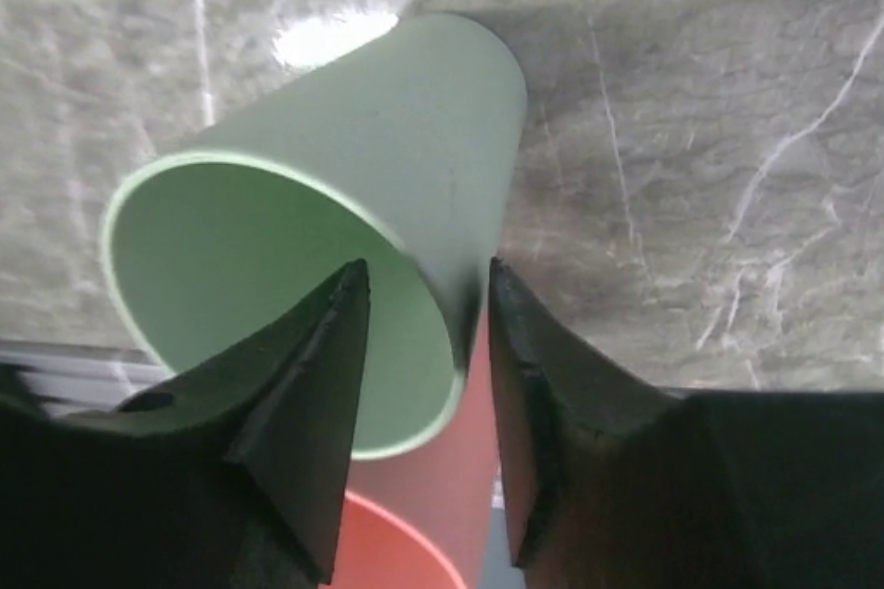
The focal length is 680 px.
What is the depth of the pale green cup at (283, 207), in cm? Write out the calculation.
Actual size ~ 7.7 cm
Endpoints: (135, 172), (490, 257)
Apparent size = sqrt((490 - 135)**2 + (257 - 172)**2) = 365 px
Depth = focal length * actual size / apparent size = 680 * 7.7 / 365 = 14.3 cm
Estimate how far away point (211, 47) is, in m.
0.271
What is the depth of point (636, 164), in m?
0.243
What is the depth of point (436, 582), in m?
0.220
